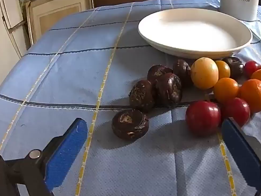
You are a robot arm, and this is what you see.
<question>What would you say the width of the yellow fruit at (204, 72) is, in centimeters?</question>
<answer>4 cm</answer>
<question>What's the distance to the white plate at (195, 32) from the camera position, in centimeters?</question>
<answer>38 cm</answer>
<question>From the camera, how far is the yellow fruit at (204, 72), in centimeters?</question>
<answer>21 cm</answer>
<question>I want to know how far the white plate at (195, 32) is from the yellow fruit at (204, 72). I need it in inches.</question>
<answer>8 in</answer>
